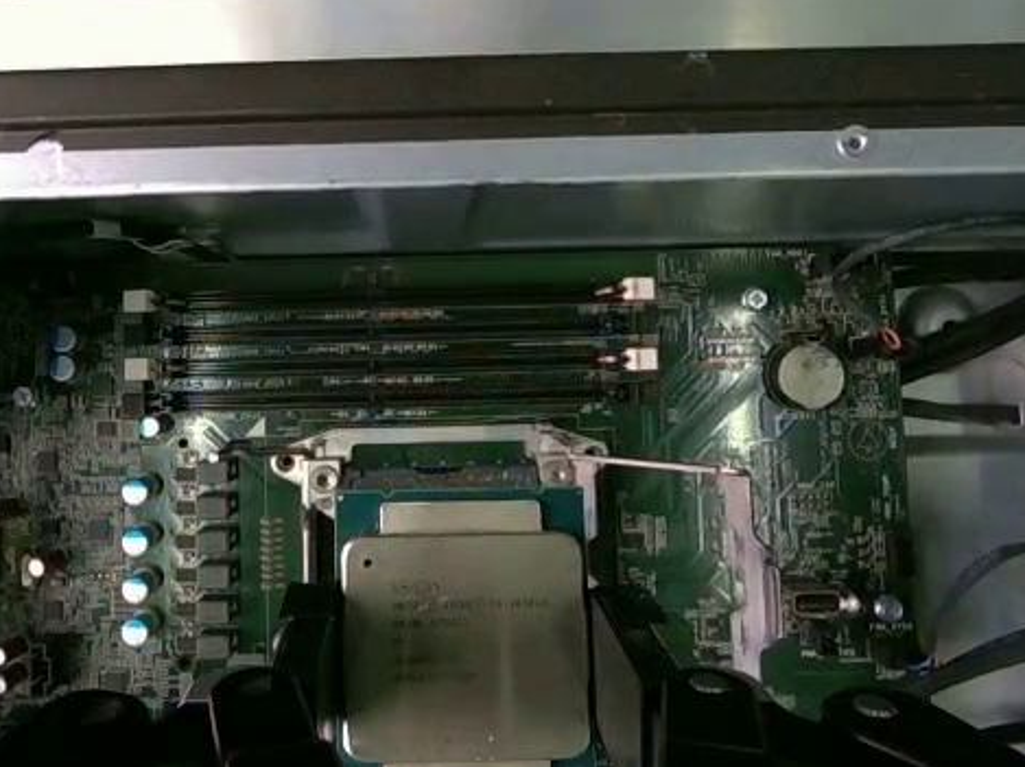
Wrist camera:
Input: Suppose the cpu gets towed away from the coin battery @ (805, 379). Which side of the cpu is at the back, left or right?
Output: right
Input: Which direction, right or left in the image, do you nudge the cpu to move it nearer the coin battery @ (805, 379)?
Output: right
Input: In a depth image where larger numbers mean farther from the camera, which would have the smaller value, the cpu or the coin battery @ (805, 379)?
Output: the cpu
Input: If the picture were flipped upside down, would the coin battery @ (805, 379) be below the cpu?
Output: yes
